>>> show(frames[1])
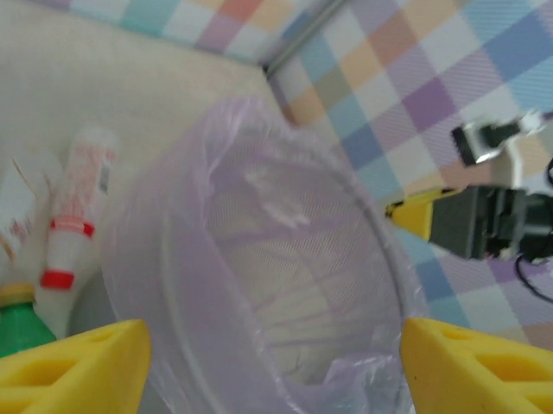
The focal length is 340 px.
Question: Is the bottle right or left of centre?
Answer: left

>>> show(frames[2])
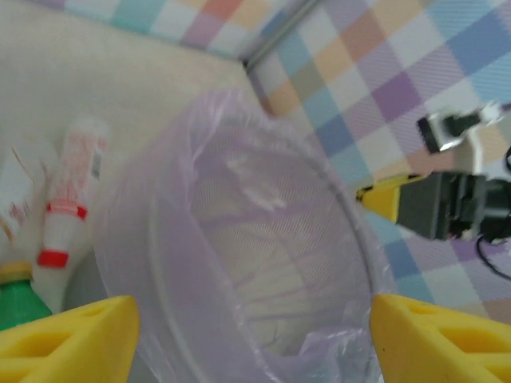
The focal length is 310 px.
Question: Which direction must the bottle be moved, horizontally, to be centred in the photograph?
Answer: right

